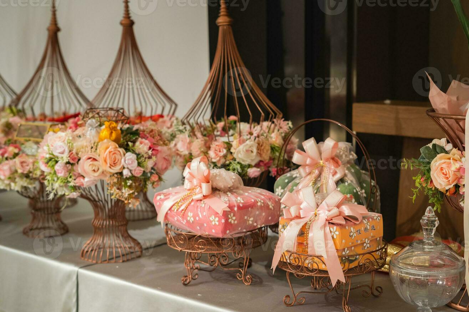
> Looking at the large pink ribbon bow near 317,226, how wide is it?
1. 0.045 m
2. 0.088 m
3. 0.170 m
3
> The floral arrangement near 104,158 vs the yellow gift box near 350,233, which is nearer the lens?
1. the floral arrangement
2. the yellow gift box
2
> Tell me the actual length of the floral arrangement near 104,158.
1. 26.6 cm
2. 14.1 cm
1
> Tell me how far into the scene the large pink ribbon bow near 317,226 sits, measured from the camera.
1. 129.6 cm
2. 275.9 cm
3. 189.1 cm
1
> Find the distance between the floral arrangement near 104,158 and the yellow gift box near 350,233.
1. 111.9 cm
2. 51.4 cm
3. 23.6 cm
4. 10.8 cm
2
